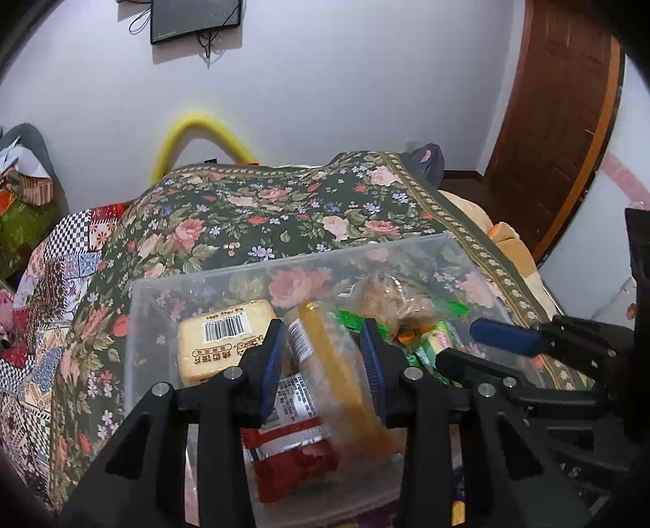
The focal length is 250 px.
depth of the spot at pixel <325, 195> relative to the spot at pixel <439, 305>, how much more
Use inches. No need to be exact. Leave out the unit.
9
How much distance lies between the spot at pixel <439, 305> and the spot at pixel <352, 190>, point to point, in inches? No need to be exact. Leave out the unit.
11
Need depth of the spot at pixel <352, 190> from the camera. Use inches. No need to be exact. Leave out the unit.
16
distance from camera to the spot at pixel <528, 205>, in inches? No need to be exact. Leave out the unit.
54
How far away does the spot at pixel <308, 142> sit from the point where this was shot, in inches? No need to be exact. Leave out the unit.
49
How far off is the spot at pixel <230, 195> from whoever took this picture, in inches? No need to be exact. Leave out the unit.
16
